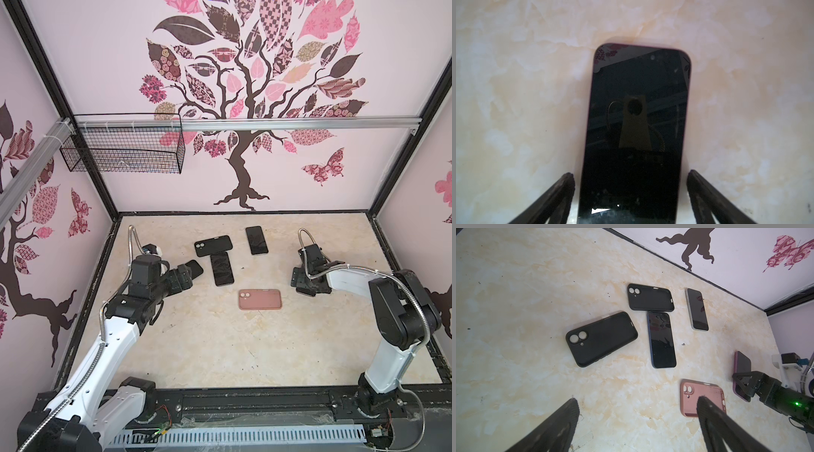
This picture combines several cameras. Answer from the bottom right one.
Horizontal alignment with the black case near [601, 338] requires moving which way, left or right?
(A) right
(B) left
(B) left

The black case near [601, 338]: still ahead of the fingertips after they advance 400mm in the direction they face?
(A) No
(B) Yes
(A) No

